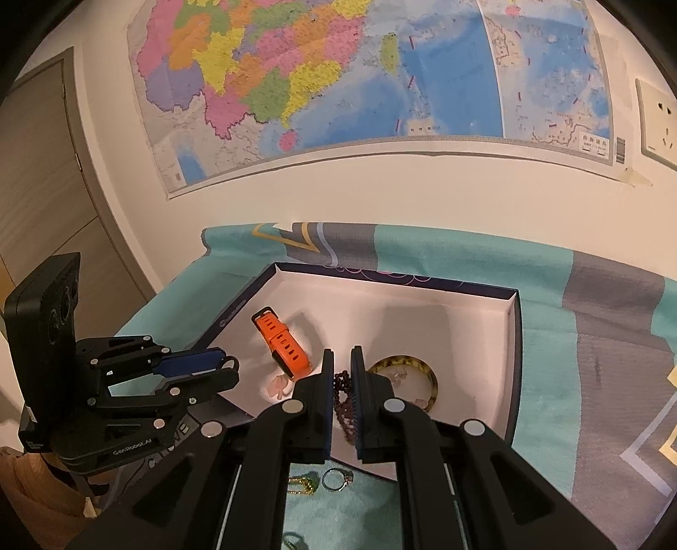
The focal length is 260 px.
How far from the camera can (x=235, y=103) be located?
1.010 ft

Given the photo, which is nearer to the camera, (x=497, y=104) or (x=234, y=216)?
(x=497, y=104)

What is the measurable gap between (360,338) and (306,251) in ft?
0.702

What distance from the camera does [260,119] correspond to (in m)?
0.312

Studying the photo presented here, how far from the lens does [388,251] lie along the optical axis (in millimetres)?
330

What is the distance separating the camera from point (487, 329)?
0.714 ft

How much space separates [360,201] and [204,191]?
1.238 ft

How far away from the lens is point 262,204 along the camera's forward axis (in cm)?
42.8

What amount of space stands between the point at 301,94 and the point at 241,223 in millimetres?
294

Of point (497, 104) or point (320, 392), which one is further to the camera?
point (497, 104)

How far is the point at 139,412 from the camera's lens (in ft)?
0.346

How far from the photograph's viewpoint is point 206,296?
1.250 feet

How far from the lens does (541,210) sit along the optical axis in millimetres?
210

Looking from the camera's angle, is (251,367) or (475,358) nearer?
(475,358)

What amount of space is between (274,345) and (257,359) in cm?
7.9

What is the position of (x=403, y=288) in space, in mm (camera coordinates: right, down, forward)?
(67, -4, 269)

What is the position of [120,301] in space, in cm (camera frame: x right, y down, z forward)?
(-118.9, 4.9, 103.1)
